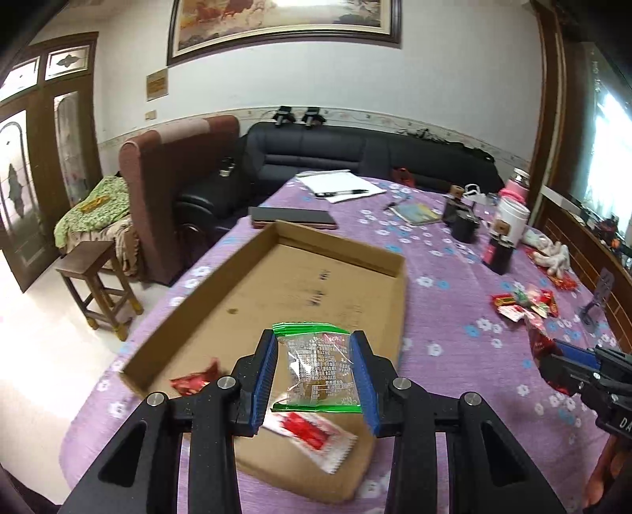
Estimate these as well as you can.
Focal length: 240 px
**Which has the larger distance to the camera, the red-and-white wrapper at 310,433 or the spot at 180,84?
Options: the spot at 180,84 | the red-and-white wrapper at 310,433**
the spot at 180,84

**What is the distance between the camera and the crumpled red wrapper at 193,382?
Options: 0.3 ft | 0.5 ft**
0.5 ft

**Please determine how far apart the spot at 180,84 and the red-and-white wrapper at 310,433 are.
Options: 13.5 ft | 8.0 ft | 22.8 ft**
8.0 ft

**Camera-to-spot at 403,186 range?
Options: 3.0 ft | 4.2 ft | 1.5 ft | 2.1 ft**
2.1 ft

**What's the z-distance of the spot at 337,146 from the camera?
Options: 4.4 ft | 17.0 ft | 8.7 ft**
4.4 ft

